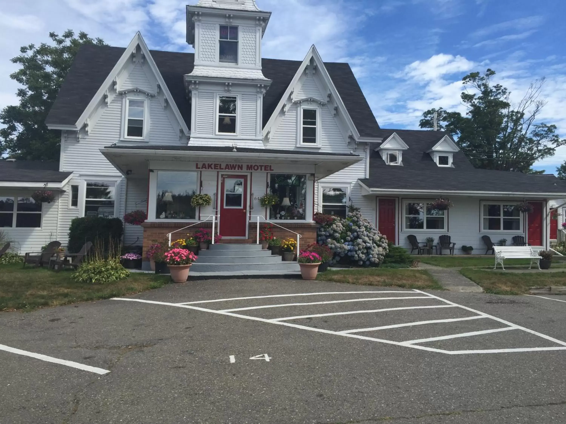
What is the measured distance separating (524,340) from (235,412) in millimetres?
4717

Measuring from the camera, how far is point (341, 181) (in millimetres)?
18969

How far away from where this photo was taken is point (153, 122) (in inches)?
697

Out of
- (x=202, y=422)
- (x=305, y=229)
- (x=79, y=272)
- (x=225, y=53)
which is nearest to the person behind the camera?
(x=202, y=422)

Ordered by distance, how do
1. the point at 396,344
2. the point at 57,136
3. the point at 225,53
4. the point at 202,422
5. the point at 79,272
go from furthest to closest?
the point at 57,136
the point at 225,53
the point at 79,272
the point at 396,344
the point at 202,422

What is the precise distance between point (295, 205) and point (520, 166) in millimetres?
37221

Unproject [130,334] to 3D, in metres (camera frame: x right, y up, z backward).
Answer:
(-2.32, -1.87, -6.39)

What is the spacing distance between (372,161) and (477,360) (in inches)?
667

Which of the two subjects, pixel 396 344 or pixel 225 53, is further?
pixel 225 53

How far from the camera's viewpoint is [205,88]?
17641mm

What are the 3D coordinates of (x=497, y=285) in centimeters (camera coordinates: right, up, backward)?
(562, -192, -1102)

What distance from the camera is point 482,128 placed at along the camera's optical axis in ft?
136

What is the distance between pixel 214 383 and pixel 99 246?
38.6 ft

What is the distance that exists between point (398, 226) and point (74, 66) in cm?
1680

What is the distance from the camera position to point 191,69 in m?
20.8

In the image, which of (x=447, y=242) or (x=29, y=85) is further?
(x=29, y=85)

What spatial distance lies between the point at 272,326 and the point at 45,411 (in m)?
3.62

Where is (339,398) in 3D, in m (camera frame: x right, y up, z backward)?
(0.55, -1.82, -4.10)

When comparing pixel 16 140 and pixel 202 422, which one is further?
pixel 16 140

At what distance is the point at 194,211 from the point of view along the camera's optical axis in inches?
533

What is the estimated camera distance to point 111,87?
57.4 ft

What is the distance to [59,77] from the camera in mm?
30875

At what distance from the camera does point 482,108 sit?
136ft
